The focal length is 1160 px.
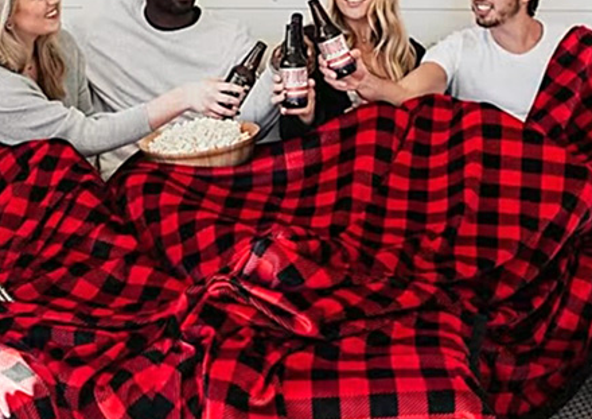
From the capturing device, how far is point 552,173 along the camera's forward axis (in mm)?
2270

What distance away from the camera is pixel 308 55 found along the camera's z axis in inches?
101

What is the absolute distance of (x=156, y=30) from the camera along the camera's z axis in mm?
2729

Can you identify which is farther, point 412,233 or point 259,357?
point 412,233

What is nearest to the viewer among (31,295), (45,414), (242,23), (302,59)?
(45,414)

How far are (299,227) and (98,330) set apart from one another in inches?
17.4

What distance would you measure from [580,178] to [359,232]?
0.44 meters

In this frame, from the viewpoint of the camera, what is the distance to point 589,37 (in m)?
2.58

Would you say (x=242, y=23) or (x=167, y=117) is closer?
(x=167, y=117)

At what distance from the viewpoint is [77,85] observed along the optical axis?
2.67 metres

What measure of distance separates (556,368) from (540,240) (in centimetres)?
24

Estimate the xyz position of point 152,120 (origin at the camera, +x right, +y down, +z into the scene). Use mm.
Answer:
(-309, -192, 2498)

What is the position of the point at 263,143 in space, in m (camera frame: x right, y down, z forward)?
(-0.07, -0.14, 2.48)

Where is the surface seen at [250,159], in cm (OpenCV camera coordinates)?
(-9, -10, 242)

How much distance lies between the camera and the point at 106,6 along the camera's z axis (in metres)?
2.79

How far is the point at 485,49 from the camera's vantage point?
2.70 meters

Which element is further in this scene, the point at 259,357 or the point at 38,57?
the point at 38,57

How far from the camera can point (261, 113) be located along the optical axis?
8.42ft

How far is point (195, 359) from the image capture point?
184 cm

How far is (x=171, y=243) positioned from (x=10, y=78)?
544mm

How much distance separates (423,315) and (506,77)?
0.85m

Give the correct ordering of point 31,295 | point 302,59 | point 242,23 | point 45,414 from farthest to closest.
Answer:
point 242,23 → point 302,59 → point 31,295 → point 45,414

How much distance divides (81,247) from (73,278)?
3.1 inches
